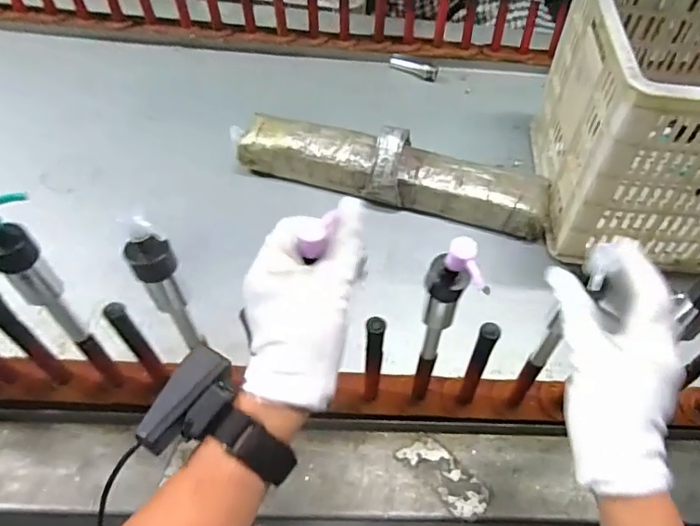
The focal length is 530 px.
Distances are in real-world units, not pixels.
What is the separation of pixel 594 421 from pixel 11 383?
524 millimetres

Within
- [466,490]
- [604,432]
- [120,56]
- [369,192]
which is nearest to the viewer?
[604,432]

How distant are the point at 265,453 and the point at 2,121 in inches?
27.70

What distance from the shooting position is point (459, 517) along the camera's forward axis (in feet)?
1.596

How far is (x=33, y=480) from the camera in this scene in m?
0.509

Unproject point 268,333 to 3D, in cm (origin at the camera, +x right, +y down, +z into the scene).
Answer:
(-5.1, 4.7, 34.9)

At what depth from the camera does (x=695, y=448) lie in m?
0.524

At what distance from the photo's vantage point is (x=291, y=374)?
342 mm

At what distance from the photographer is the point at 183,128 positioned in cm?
87.6

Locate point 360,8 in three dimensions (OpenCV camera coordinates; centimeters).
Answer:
(2.6, -47.4, 105.8)

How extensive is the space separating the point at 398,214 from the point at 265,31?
42.4 centimetres

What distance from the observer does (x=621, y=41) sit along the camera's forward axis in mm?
522

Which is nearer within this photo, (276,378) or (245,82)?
(276,378)

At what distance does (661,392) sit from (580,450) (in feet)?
0.203

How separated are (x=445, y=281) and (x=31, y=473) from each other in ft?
1.394

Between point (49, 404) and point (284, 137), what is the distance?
1.330 feet

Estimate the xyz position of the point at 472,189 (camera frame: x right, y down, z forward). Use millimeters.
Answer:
(161, -93, 688)

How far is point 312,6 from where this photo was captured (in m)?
0.900

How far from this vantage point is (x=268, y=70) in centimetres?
91.2

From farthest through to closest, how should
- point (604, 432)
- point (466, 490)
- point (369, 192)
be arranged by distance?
point (369, 192) > point (466, 490) > point (604, 432)

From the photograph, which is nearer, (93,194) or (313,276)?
(313,276)

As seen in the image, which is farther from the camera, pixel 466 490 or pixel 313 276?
pixel 466 490

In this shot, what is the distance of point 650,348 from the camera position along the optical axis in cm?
31.0
